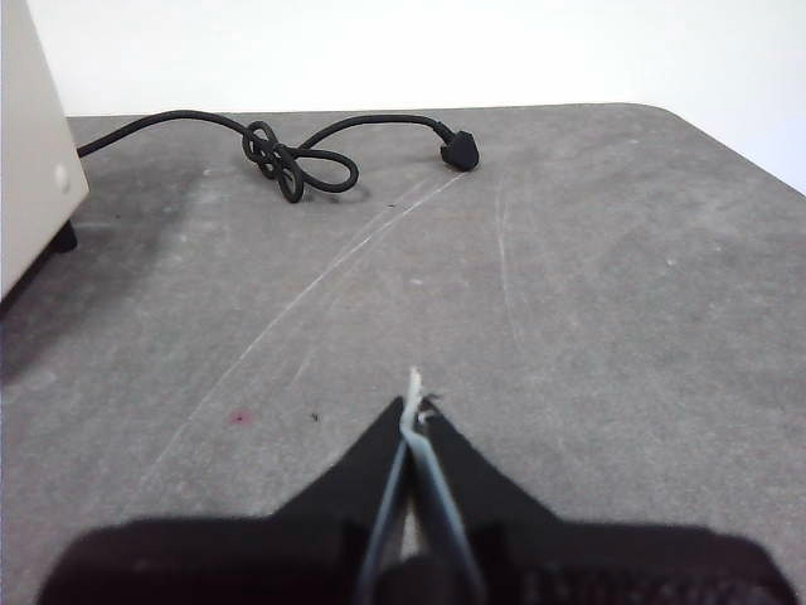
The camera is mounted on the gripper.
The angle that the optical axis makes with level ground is 35°.
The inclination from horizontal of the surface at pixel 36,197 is 88°.
